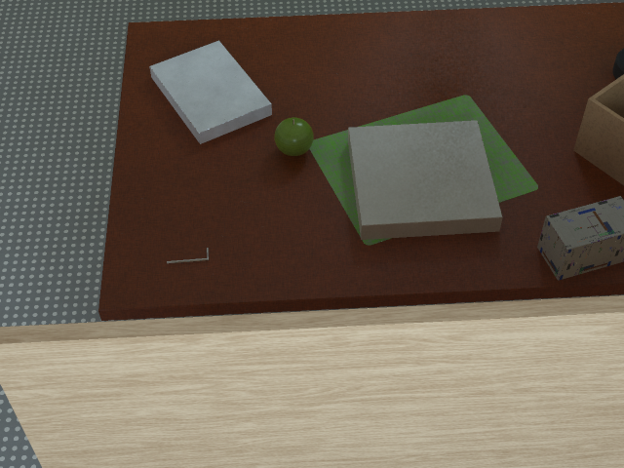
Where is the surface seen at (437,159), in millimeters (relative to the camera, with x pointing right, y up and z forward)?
(208, 124, 1597)

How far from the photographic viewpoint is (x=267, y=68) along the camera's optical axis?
1.800 meters

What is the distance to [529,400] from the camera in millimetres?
1066

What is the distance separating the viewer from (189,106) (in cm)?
169.5

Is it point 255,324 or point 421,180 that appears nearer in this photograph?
point 255,324

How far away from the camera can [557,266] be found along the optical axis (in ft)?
4.824

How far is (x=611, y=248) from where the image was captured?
1.460 metres

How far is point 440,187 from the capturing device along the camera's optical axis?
1556mm

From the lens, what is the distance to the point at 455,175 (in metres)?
1.573

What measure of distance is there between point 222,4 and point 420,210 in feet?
5.449

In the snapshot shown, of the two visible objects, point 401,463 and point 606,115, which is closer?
point 401,463

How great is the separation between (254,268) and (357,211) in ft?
0.654

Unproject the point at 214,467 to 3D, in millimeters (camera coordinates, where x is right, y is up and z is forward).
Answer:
(-116, -279, 1149)

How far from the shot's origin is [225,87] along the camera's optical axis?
1727mm

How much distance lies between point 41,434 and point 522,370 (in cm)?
52.9

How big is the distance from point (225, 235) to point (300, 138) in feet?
0.696

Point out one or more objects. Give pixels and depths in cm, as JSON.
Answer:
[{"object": "box", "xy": [584, 238], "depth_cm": 143.5}]

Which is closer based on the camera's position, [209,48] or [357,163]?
[357,163]
